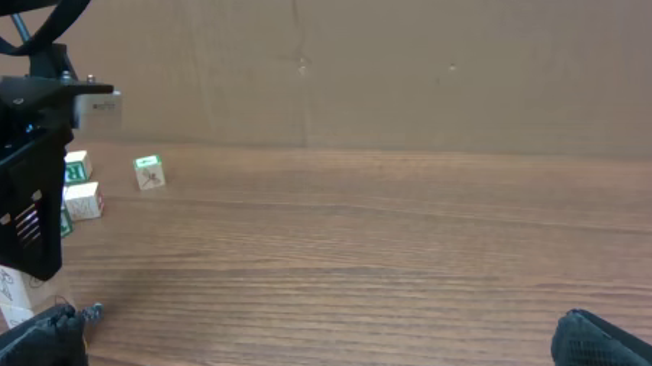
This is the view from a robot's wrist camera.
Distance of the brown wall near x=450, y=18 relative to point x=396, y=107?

13 centimeters

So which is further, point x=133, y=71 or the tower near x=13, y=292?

point x=133, y=71

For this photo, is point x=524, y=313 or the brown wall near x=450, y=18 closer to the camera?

point x=524, y=313

